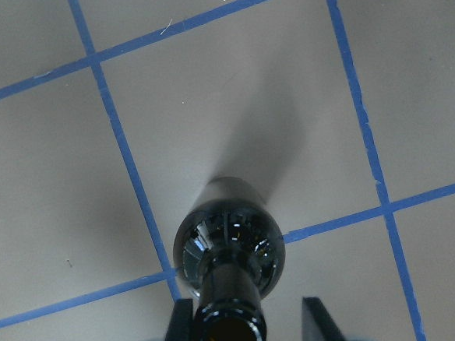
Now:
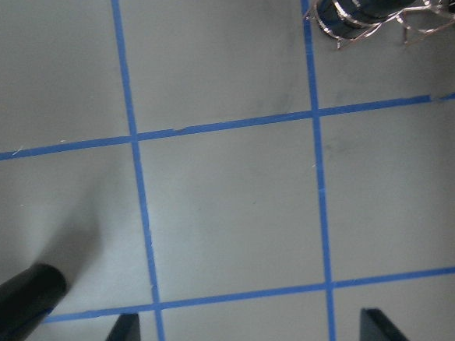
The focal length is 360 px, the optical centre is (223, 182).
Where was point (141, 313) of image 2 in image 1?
[366, 221]
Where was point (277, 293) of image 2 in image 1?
out of view
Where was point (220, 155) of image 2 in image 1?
out of view
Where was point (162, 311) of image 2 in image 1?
[394, 214]
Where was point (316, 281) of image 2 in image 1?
out of view
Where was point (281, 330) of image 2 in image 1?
out of view
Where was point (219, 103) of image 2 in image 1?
out of view
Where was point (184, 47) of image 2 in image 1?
out of view
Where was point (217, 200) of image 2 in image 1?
[454, 40]
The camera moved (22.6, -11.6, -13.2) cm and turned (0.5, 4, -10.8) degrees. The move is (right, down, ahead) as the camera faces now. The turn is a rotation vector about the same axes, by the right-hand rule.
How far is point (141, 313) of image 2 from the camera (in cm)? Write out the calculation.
Match in image 1: (366, 221)
Lens distortion: small
Without the rotation = (366, 221) rotated by (-0.5, -4, 10.8) degrees = (328, 246)
Parallax in x = 328 − 141 = 187 px
Pixels from centre = 328 − 223 = 105 px
Depth = (focal length × move right − pixels from centre × move ahead) ÷ parallax = (360 × 22.6 − 105 × (-13.2)) ÷ 187 = (8136 − (-1386)) ÷ 187 = 9522 ÷ 187 = 50.9 cm
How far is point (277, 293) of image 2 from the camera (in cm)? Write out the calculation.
Match in image 1: out of view, so can't triangulate
Estimated depth ≈ 50.8 cm
